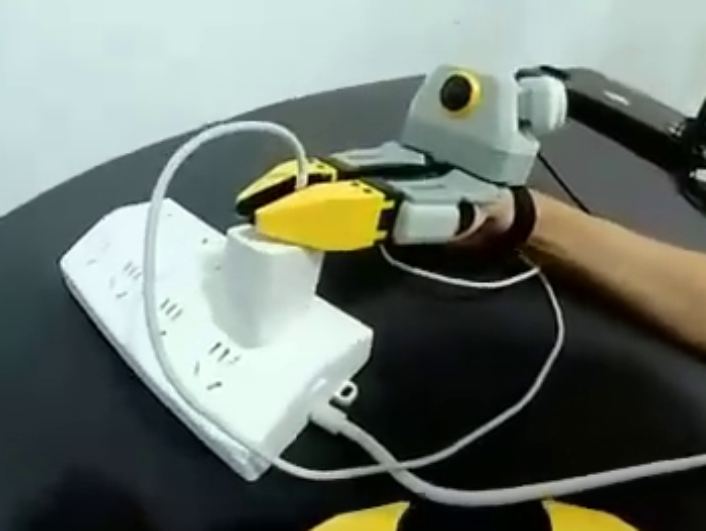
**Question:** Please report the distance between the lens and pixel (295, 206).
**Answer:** Roughly 6.9 inches

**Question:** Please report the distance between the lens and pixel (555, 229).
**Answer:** Roughly 12.0 inches

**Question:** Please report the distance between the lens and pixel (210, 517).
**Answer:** Roughly 6.3 inches

